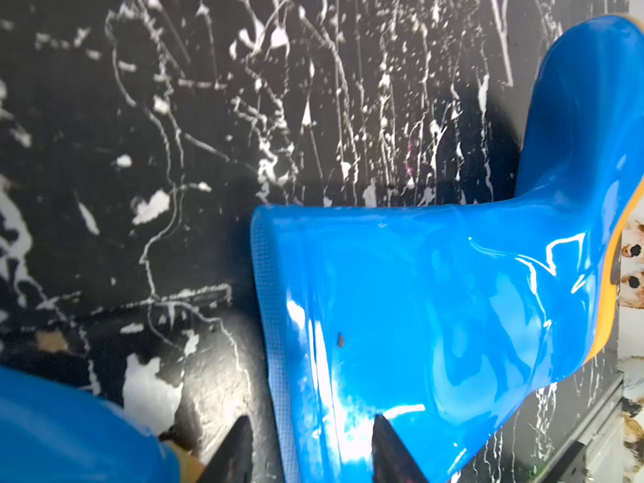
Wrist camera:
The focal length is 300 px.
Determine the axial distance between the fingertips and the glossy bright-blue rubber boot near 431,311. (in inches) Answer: 2.3 inches.
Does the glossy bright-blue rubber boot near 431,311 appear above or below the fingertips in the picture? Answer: Above.
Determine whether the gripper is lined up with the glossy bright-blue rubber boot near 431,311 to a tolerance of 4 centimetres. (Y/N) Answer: N.
